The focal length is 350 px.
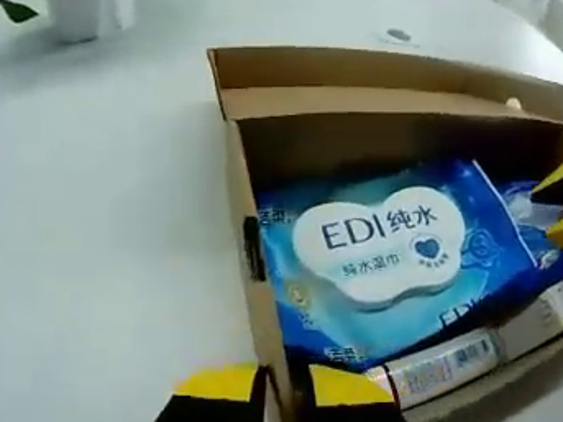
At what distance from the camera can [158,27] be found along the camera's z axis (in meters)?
0.442

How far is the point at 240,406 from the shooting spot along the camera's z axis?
7.8cm

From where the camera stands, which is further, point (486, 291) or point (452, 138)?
point (452, 138)

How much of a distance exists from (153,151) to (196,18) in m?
0.305

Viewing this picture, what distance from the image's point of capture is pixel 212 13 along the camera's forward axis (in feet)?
1.568

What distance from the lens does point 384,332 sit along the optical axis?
171 mm

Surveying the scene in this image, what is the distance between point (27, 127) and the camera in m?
0.293

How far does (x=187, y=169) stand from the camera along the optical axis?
0.270 metres

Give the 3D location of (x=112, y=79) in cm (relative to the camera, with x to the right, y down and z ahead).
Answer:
(-19.8, -15.3, 34.9)

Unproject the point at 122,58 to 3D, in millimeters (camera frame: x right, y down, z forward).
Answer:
(-206, -196, 381)

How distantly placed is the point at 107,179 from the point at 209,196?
90 millimetres

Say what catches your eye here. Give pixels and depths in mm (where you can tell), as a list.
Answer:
- white table [23,237]: 218 mm
- blue wipes pack [393,253]: 189 mm
- brown cardboard shoe box [393,107]

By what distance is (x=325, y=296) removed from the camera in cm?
18.0

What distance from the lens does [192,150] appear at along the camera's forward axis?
285 mm

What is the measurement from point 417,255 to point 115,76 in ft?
1.211

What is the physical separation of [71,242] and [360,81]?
297mm

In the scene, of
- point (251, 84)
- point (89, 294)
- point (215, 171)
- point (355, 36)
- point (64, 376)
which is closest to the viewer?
point (64, 376)

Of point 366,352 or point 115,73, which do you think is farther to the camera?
point 115,73
